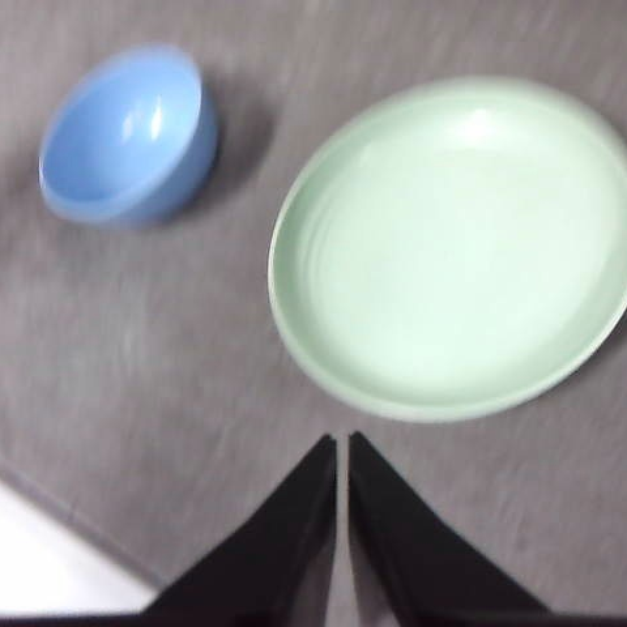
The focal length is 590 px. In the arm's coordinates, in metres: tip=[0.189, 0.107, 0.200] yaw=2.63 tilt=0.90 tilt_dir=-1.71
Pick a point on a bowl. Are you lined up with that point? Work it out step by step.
Bowl: pixel (129, 135)
Going straight down, the gripper lands at: (503, 530)
Gap right in the picture ≈ -0.251 m
Gap up in the picture ≈ 0.298 m
Picture right, in the arm's axes = (cos(yaw), sin(yaw)) = (cos(2.63), sin(2.63)) = (-0.872, 0.490)
Picture up, in the arm's axes = (-sin(yaw), cos(yaw)) = (-0.490, -0.872)
Move = gap right × picture right + gap up × picture up = -0.251 × (-0.872, 0.490) + 0.298 × (-0.490, -0.872) = (0.073, -0.383) m
Goal = tip + move = (0.189, 0.107) + (0.073, -0.383) = (0.262, -0.276) m
Distance to move = √(0.073² + (-0.383)²) = 0.390 m
Lined up (within 0.02 m)? 0.390 ≥ 0.02, so no
